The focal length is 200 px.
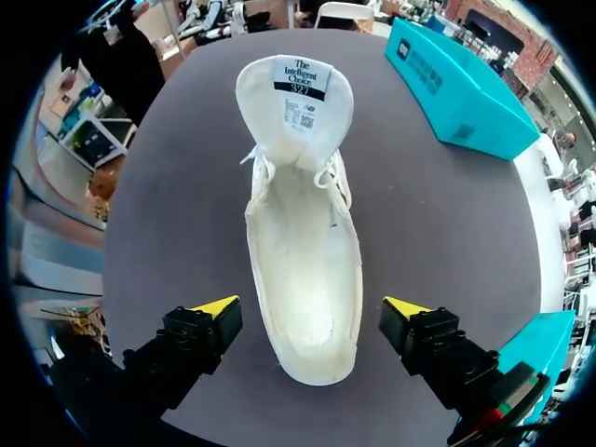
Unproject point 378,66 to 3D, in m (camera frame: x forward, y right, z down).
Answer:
(0.343, 0.166, -0.405)

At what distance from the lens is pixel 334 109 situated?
10.3 cm

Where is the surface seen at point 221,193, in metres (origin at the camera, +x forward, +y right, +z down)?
(0.239, -0.121, -0.048)

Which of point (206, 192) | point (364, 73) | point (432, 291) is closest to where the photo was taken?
point (432, 291)

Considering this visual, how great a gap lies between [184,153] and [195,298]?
0.23 metres

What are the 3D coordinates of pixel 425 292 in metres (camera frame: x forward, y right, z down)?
(0.213, 0.146, 0.082)

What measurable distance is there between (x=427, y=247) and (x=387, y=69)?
441mm

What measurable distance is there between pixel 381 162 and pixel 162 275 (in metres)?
0.35

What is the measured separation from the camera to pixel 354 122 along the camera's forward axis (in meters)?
0.28

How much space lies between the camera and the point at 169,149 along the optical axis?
0.853 feet

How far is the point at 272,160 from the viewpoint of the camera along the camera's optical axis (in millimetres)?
142

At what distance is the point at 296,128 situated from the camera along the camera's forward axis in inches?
5.21

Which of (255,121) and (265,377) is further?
(265,377)

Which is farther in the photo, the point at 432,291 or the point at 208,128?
the point at 208,128

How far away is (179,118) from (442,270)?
52.9 centimetres

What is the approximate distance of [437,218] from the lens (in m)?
0.24

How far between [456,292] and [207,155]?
1.381 ft

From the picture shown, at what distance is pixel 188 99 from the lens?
0.30 m

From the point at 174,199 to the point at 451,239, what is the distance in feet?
1.34

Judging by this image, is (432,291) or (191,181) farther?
(191,181)

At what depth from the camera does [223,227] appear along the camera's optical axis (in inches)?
8.94

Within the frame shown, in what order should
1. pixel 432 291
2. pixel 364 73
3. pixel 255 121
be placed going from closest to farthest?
pixel 255 121 < pixel 432 291 < pixel 364 73

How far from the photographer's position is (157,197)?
0.24 m
